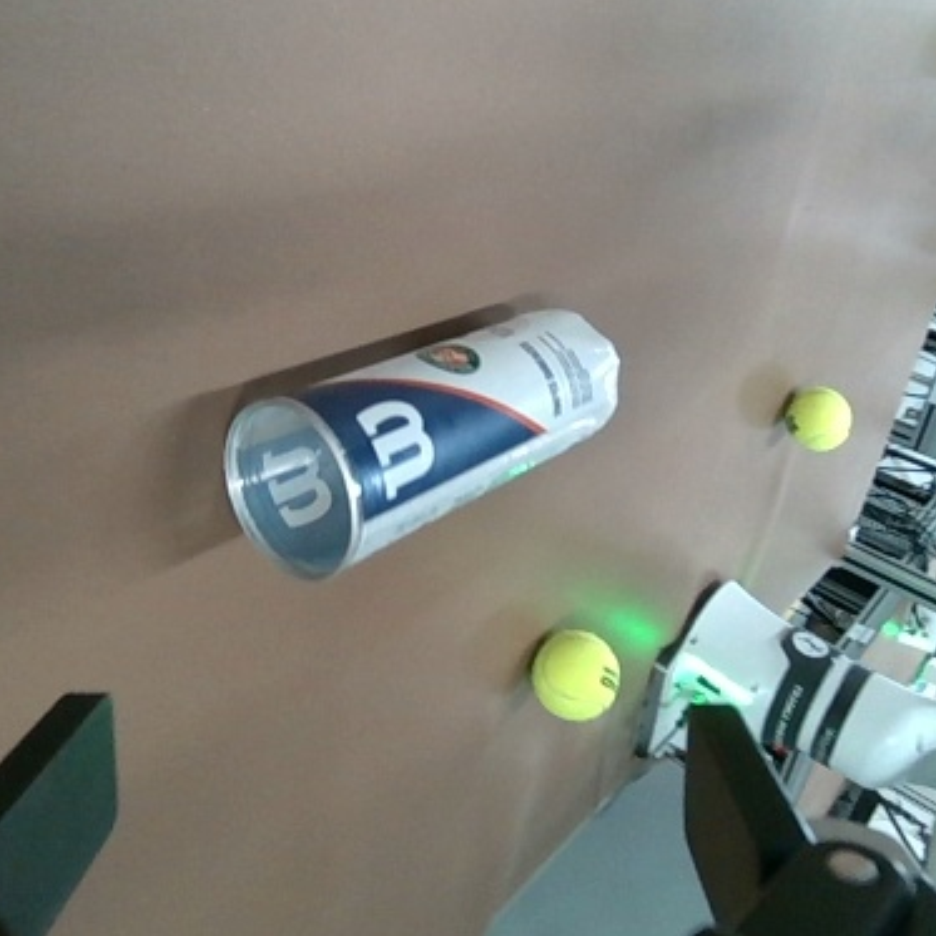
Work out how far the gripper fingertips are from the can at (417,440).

23.4 centimeters

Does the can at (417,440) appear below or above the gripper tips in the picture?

above

